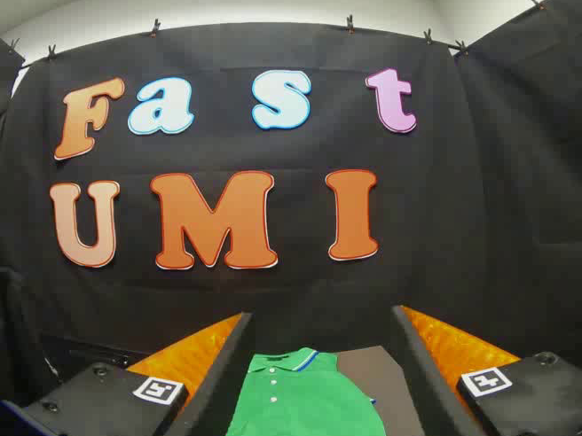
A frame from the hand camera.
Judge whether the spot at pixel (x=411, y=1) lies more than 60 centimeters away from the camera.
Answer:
yep
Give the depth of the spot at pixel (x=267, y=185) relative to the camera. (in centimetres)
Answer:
Maybe 92.9 centimeters.
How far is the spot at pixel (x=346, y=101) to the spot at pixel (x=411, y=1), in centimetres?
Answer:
About 142.6 centimeters.
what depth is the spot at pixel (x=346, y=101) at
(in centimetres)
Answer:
Roughly 99.4 centimeters.
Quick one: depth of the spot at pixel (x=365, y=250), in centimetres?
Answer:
The spot at pixel (x=365, y=250) sits about 96.5 centimeters away.
